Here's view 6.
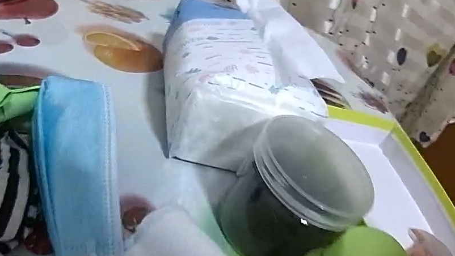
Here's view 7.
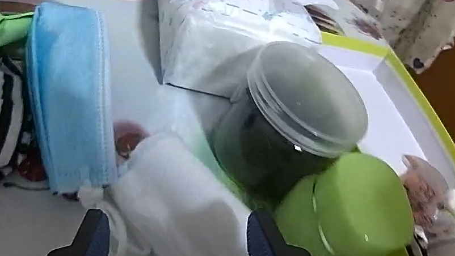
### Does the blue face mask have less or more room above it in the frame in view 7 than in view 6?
Less.

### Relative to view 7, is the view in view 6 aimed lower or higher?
Higher.

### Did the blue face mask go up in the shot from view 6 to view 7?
Yes.

